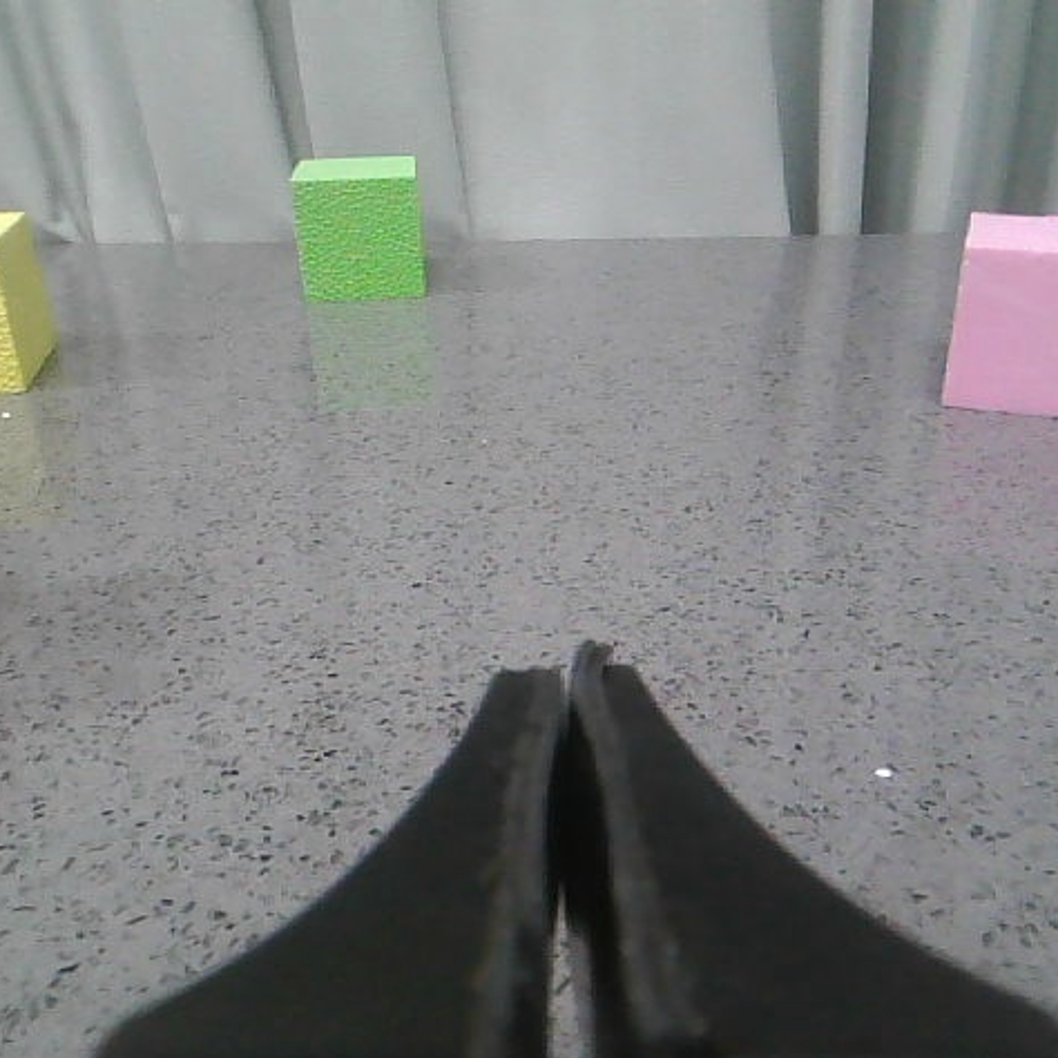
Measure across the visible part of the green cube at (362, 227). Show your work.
Actual size ≈ 6.0 cm
Endpoints: (298, 233), (420, 223)
Size in the image = √((420 − 298)² + (233 − 223)²) = 122 px
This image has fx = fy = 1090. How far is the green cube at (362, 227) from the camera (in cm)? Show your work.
Distance from the camera = focal length × actual size ÷ size in the image = 1090 × 6.0 ÷ 122 = 53.6 cm
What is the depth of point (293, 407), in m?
0.424
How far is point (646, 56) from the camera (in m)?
0.638
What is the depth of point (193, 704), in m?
0.255
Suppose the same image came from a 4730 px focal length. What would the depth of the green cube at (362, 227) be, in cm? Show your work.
Distance from the camera = focal length × actual size ÷ size in the image = 4730 × 6.0 ÷ 122 = 232.6 cm
